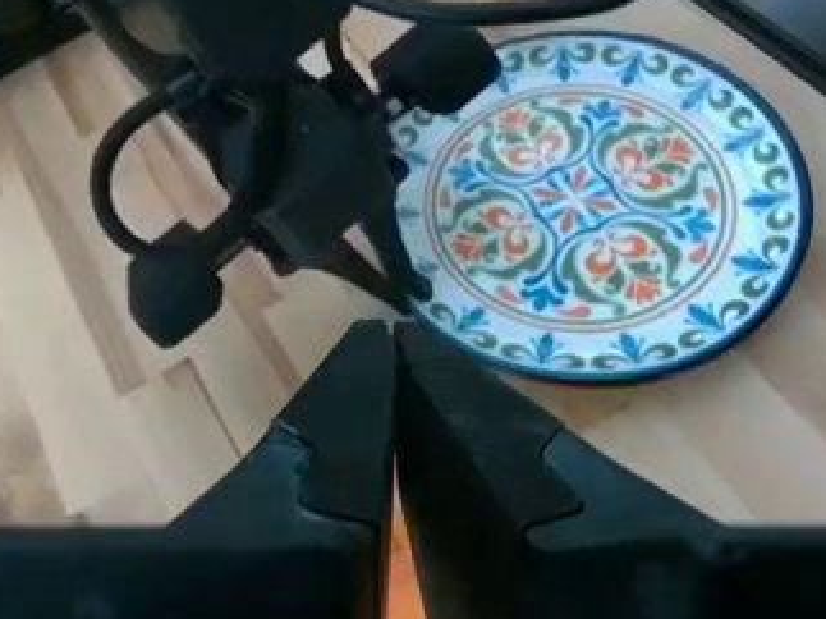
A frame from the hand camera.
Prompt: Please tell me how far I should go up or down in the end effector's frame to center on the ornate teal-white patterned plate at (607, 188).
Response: Shift 0.077 meters down.

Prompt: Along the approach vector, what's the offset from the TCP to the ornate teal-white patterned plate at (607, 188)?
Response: 0.301 meters from the fingertips.

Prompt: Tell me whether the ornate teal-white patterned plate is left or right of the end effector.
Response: Should be right.

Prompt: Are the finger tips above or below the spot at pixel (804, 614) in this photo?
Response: In the photo, the finger tips are above the spot at pixel (804, 614).

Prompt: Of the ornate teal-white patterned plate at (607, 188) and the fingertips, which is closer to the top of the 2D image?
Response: The ornate teal-white patterned plate at (607, 188) is closer to the top edge than the fingertips.

